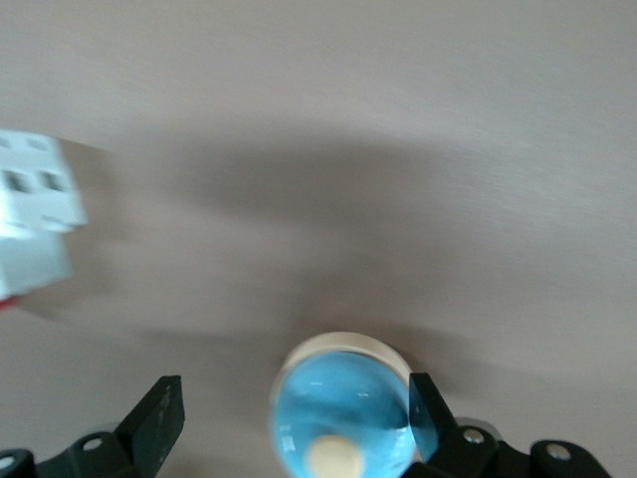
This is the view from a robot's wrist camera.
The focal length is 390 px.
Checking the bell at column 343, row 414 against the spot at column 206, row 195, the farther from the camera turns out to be the spot at column 206, row 195.
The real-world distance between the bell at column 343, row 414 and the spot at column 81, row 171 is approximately 16cm.
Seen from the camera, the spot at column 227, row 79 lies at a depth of 16cm.
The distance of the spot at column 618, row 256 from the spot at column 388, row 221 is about 9cm.
